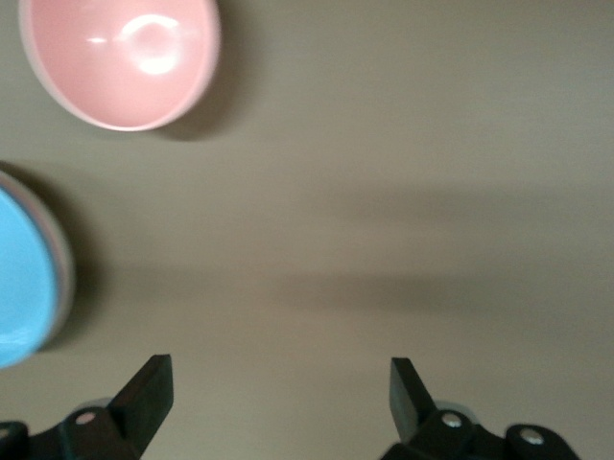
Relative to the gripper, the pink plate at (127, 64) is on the left.
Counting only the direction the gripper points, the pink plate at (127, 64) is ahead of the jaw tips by 0.17 m.
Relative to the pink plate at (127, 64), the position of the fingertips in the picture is lower.
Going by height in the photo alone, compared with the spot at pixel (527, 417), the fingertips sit higher.
